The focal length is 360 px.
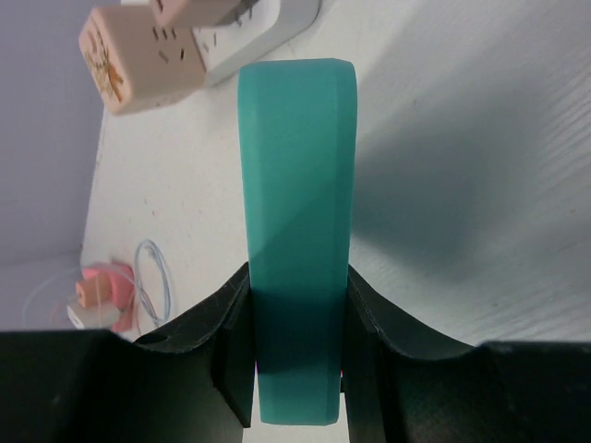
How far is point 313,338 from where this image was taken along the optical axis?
11.7 cm

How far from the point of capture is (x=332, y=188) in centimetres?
9.8

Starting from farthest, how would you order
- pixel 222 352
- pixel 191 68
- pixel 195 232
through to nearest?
pixel 195 232 > pixel 191 68 > pixel 222 352

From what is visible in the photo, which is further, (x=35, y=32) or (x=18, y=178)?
(x=18, y=178)

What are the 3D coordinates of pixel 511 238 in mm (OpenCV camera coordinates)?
(88, 5, 153)

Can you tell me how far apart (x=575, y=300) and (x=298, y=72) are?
5.34 inches

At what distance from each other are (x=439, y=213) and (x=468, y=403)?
0.480ft

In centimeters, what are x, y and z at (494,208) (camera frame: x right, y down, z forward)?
(8.3, -0.8, 15.6)

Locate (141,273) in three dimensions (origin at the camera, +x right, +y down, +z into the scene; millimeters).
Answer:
(-242, 70, 544)

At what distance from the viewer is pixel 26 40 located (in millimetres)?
447

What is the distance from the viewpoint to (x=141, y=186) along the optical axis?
47.6cm

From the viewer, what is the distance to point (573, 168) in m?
0.133

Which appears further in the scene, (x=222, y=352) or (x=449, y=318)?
(x=449, y=318)

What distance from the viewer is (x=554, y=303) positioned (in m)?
0.145

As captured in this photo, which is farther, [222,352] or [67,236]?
[67,236]

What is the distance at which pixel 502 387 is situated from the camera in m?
0.033

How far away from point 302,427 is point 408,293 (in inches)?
6.81

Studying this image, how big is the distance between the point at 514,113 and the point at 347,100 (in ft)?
0.301

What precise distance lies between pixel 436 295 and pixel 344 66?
0.132m

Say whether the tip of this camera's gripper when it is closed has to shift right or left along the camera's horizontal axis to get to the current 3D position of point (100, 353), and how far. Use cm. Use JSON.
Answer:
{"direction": "left", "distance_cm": 2.0}

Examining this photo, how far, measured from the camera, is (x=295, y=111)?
0.295 feet

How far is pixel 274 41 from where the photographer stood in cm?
22.6

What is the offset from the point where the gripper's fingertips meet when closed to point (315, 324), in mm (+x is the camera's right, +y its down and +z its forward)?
(5, 13, -34)

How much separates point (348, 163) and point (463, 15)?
0.349ft

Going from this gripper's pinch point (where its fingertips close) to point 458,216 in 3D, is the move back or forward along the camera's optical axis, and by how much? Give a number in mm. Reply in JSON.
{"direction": "forward", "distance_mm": 20}

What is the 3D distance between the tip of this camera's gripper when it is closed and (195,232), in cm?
25.7

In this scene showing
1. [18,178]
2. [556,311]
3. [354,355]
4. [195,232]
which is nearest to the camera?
[354,355]
